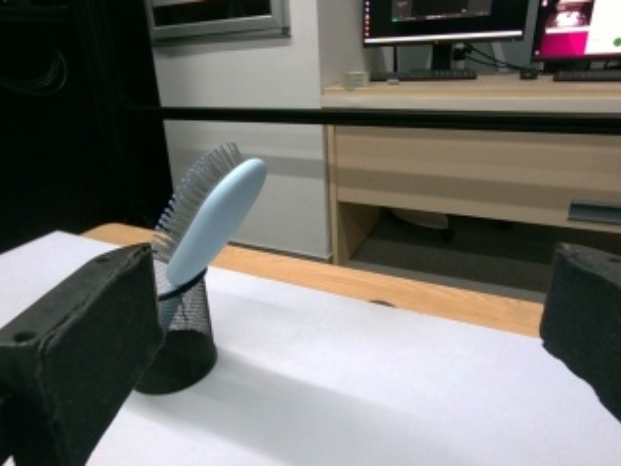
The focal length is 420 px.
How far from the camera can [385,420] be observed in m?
0.320

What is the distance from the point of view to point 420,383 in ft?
1.156

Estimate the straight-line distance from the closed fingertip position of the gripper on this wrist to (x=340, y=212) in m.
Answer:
1.572

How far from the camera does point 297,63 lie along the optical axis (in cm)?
143.1

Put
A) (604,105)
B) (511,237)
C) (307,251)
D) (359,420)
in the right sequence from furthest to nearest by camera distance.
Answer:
1. (511,237)
2. (307,251)
3. (604,105)
4. (359,420)

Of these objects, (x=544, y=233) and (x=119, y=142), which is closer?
(x=119, y=142)

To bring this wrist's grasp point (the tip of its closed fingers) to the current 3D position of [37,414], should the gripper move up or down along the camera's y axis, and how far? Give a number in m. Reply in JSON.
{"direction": "down", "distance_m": 0.020}

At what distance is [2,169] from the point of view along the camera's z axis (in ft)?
4.368

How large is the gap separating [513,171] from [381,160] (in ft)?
1.395

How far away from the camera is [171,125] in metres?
1.798

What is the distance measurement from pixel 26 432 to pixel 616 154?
1.443 meters

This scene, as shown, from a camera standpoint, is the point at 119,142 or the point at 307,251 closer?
the point at 119,142

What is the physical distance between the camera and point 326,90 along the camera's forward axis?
144.7cm

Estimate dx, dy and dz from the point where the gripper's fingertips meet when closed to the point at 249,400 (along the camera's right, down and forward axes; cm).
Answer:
(-5.9, 13.1, 23.2)

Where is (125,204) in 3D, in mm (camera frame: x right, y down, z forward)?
(-715, -109, 1626)

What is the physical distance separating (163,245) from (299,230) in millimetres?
1427

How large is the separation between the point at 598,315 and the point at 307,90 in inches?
57.71

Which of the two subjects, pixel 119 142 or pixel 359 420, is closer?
pixel 359 420

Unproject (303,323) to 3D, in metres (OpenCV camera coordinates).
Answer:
(-0.007, 0.093, 0.437)

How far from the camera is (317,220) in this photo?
5.483 ft

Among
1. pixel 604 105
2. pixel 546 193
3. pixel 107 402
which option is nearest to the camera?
pixel 107 402

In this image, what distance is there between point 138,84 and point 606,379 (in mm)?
1702

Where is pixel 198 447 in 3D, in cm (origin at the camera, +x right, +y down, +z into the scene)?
(-8.1, 15.6, 30.6)

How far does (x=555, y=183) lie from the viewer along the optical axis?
1268 mm

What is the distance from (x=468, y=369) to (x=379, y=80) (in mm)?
1365

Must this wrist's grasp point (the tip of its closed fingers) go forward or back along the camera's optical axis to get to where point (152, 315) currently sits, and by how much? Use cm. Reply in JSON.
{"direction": "back", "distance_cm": 2.1}

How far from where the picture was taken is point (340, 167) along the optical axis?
1.565 metres
